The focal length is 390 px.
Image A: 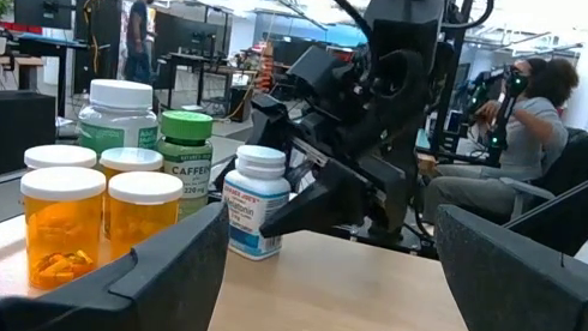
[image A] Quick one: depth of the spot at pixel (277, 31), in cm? approximately 451.8 cm
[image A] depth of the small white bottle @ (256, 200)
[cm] approximately 30.3 cm
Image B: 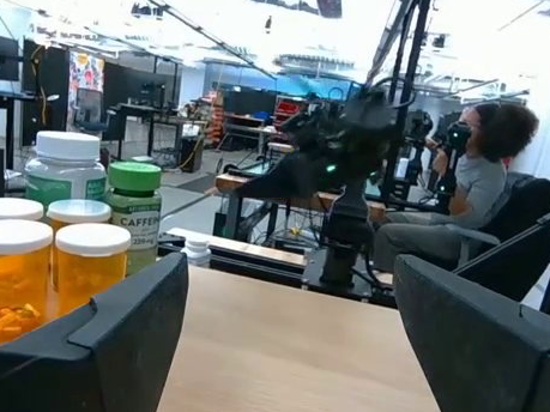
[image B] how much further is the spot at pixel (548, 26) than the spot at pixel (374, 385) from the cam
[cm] approximately 347.8 cm
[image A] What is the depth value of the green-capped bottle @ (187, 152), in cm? approximately 33.4 cm
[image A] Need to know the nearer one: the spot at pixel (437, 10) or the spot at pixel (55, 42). the spot at pixel (437, 10)
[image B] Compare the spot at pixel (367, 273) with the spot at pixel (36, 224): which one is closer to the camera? the spot at pixel (36, 224)
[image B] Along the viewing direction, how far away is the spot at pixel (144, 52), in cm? approximately 444.9 cm
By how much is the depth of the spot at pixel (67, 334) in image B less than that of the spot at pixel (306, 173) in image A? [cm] 27.3 cm
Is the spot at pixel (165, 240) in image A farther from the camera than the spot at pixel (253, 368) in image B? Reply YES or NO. NO
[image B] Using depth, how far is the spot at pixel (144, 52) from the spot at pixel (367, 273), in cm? approximately 452.8 cm
